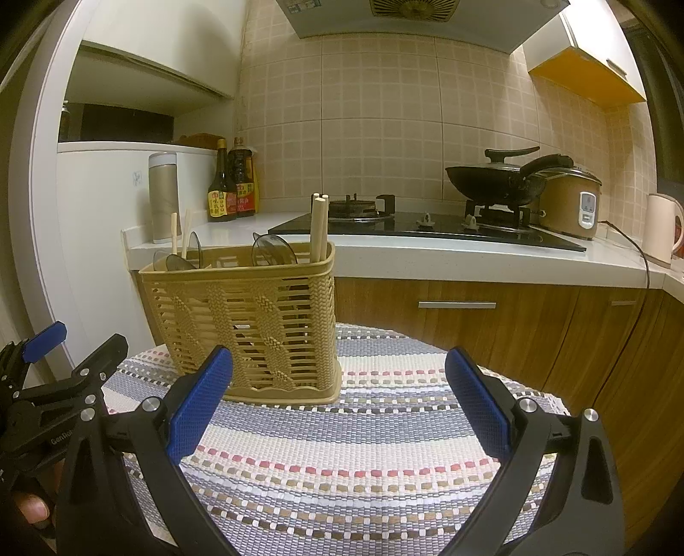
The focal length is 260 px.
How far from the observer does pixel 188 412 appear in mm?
63

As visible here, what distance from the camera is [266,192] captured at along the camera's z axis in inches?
37.89

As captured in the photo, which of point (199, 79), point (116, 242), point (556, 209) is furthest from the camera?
point (556, 209)

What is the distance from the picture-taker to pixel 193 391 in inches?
2.73

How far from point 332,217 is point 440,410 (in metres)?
0.527

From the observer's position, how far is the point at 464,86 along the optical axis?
0.726m

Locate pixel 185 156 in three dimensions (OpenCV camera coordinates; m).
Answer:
(-0.470, -0.368, 0.630)

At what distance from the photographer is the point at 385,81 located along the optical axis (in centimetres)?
76.8

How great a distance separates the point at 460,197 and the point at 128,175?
3.448 ft

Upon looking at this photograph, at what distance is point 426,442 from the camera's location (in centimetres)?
18.8

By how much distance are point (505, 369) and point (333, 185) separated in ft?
2.649

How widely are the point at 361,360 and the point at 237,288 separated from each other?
176 millimetres

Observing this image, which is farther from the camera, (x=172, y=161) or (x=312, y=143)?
(x=312, y=143)

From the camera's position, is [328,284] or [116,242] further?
[116,242]

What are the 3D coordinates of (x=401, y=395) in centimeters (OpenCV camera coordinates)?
(6.1, 11.9, 24.5)

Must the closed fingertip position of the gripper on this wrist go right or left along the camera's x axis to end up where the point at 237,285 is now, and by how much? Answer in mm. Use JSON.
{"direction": "left", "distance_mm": 81}

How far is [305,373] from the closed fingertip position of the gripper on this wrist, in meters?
0.118

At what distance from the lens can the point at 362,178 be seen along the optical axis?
91.0cm

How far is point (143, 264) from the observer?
18.10 inches

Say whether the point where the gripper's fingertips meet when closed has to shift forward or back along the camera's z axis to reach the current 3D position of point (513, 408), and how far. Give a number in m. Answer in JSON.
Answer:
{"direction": "back", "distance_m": 0.070}

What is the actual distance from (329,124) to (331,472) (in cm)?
99.7

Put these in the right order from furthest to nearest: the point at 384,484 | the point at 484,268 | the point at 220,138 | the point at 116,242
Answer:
1. the point at 220,138
2. the point at 116,242
3. the point at 484,268
4. the point at 384,484

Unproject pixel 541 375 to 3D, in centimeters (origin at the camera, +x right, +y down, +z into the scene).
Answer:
(46.9, 22.7, 45.3)

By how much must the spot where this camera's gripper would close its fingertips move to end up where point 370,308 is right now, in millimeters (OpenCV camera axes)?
(46, 12, 303)

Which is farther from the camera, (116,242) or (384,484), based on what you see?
(116,242)

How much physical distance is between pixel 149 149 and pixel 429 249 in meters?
0.694

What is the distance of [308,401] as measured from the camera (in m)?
0.238
